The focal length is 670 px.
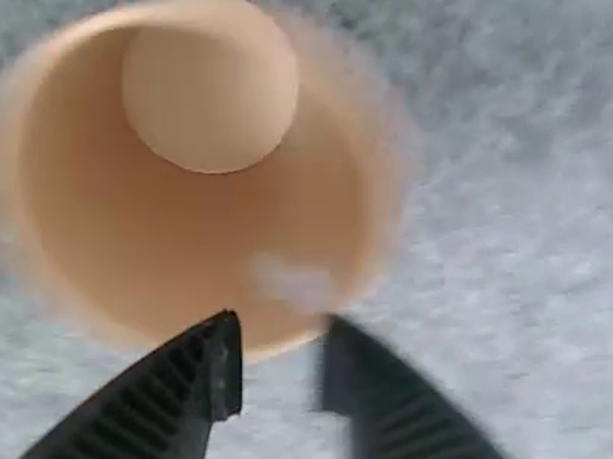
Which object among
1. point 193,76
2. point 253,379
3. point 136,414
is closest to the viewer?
point 136,414

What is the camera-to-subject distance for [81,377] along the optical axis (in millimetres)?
241

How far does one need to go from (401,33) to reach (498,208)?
7.1 cm

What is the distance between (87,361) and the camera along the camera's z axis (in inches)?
9.39

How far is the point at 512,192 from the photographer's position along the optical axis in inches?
9.24

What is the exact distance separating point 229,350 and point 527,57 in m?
0.147

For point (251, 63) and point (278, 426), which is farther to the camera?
point (278, 426)

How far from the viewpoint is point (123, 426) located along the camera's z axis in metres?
0.099

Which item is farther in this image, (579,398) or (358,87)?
(579,398)

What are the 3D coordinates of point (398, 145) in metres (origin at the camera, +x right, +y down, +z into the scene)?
(0.030, -0.028, 0.222)

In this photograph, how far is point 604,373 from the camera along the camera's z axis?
27.1 centimetres

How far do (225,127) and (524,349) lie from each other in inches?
5.68

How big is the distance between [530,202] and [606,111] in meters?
0.038

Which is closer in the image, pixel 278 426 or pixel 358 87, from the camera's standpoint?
pixel 358 87

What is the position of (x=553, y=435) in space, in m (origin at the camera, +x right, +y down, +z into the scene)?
(0.102, 0.085, 0.280)

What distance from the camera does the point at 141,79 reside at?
203 millimetres

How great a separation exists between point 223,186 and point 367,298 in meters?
0.072

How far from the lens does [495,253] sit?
0.243m

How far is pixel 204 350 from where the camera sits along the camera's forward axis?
0.396ft

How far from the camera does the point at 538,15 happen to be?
0.212 m

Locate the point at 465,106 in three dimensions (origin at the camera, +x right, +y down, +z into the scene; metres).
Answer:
(0.052, -0.040, 0.221)

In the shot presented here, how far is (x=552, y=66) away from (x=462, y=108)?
0.102ft

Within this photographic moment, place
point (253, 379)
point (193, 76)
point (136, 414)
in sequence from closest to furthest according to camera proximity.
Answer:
point (136, 414), point (193, 76), point (253, 379)
